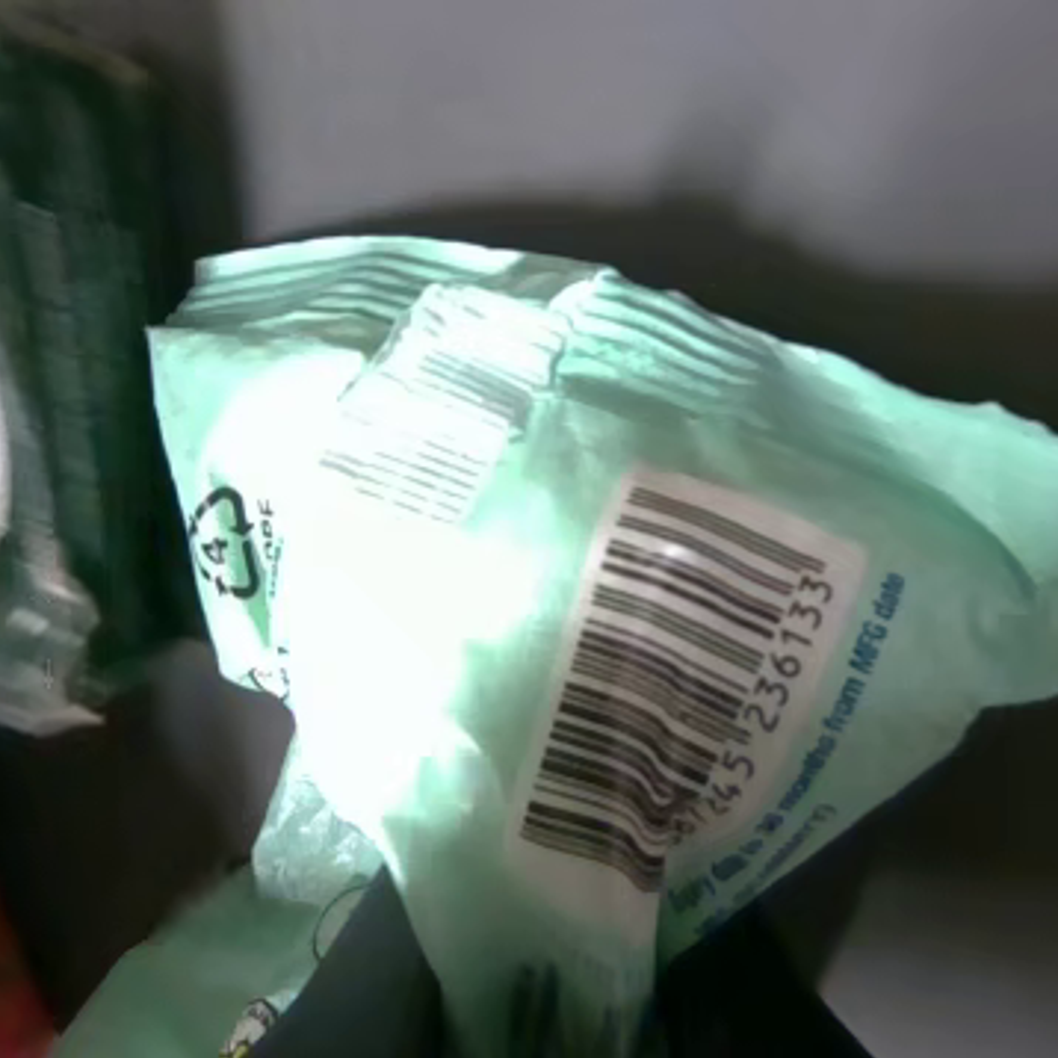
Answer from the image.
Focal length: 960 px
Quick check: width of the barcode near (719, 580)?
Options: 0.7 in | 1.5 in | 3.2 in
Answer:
0.7 in
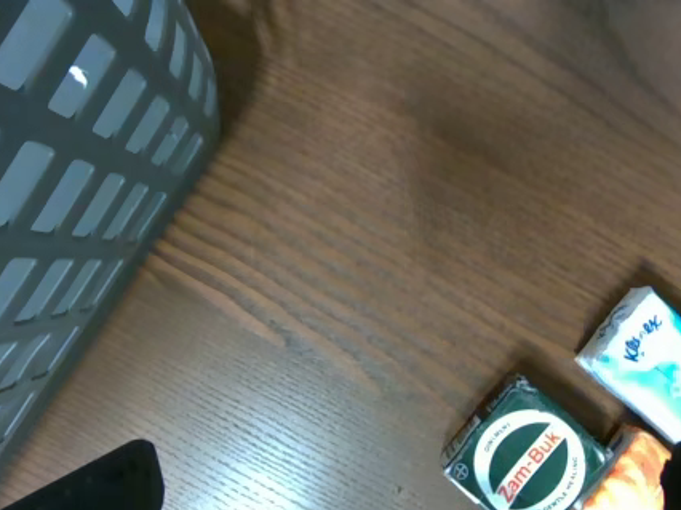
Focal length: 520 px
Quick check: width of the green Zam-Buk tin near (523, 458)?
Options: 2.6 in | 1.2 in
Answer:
2.6 in
